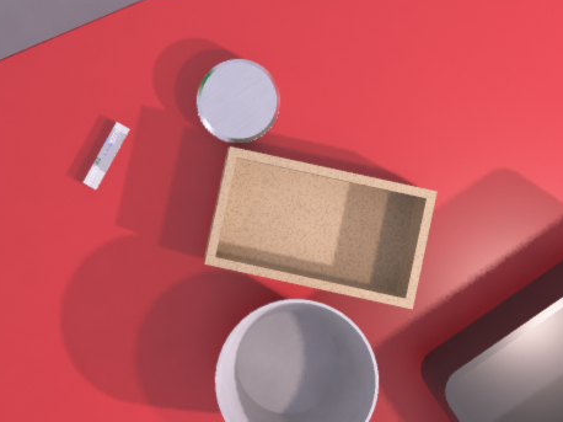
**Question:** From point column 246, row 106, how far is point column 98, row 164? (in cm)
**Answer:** 16.3

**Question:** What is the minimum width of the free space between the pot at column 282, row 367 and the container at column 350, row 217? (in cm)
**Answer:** 1.4

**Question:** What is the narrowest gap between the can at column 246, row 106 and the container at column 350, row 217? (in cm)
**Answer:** 0.6

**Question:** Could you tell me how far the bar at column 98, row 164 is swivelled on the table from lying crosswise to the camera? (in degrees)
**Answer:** 61

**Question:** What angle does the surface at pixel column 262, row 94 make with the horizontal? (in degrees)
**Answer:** 0

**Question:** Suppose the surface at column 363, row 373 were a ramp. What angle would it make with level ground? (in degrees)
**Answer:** 78

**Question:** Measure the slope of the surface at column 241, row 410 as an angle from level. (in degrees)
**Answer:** 76

